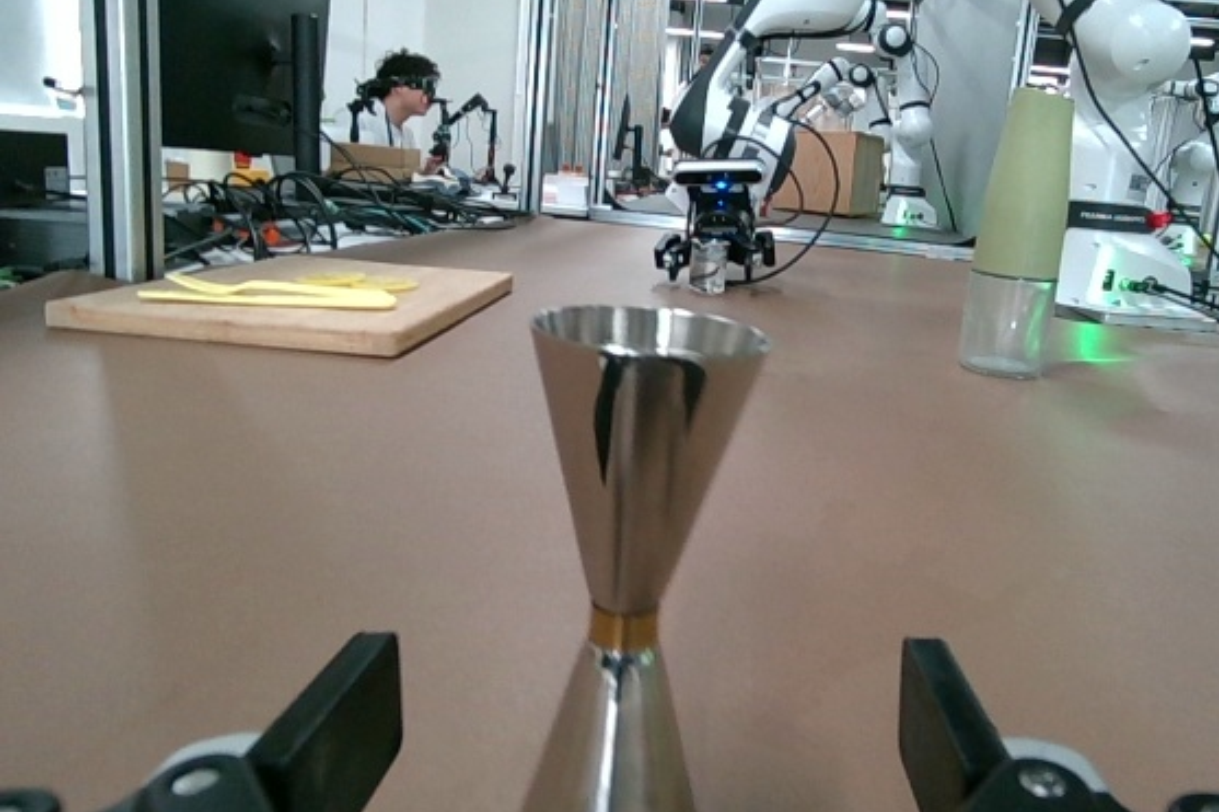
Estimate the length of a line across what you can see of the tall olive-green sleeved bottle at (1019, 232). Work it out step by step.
True size: about 6.6 cm
Edge pixels: (980, 226), (1062, 240)
Size in the image = sqrt((1062 - 980)^2 + (240 - 226)^2) = 83 px
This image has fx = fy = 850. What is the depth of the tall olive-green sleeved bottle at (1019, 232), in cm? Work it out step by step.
Distance from the camera = focal length * true size / size in the image = 850 * 6.6 / 83 = 67.6 cm
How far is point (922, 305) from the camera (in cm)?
109.8
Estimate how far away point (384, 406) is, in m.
0.468
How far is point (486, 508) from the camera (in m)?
0.348
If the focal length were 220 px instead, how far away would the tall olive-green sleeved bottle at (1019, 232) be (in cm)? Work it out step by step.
Distance from the camera = focal length * true size / size in the image = 220 * 6.6 / 83 = 17.5 cm
